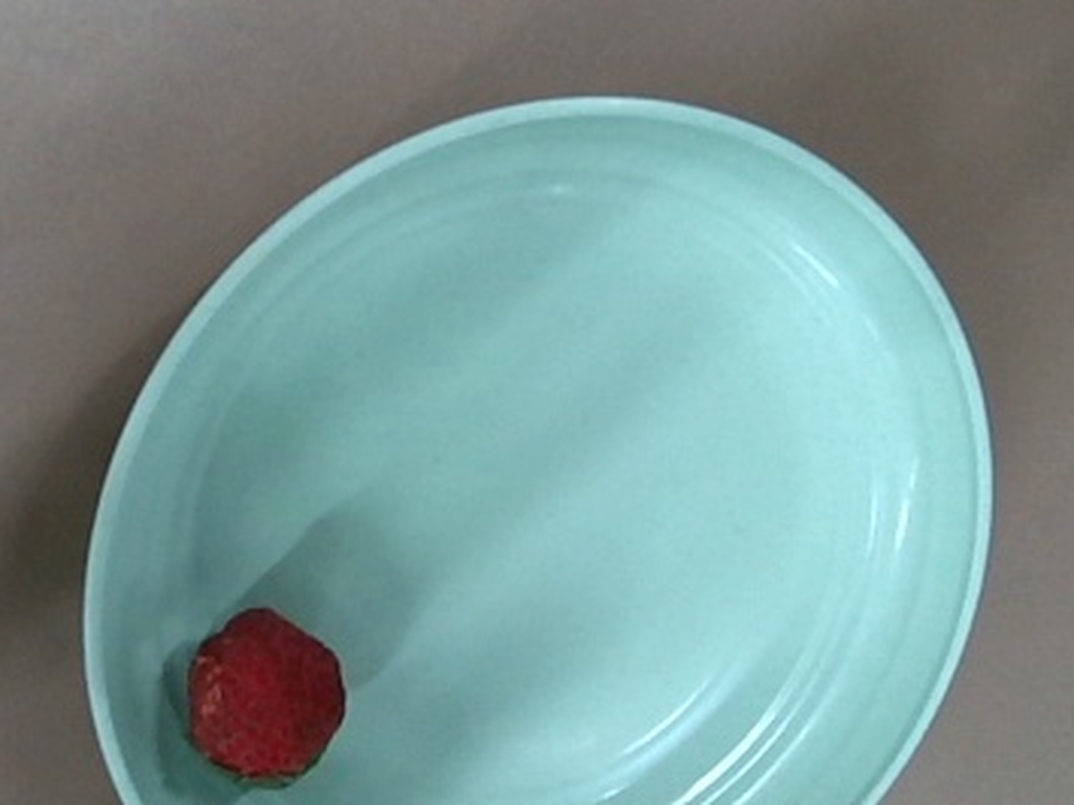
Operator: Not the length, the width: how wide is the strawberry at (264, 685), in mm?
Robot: 31 mm
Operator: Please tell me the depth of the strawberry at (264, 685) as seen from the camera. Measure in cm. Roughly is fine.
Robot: 23 cm
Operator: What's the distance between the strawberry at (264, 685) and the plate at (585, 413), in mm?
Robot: 89 mm
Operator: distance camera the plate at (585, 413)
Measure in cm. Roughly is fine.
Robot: 25 cm
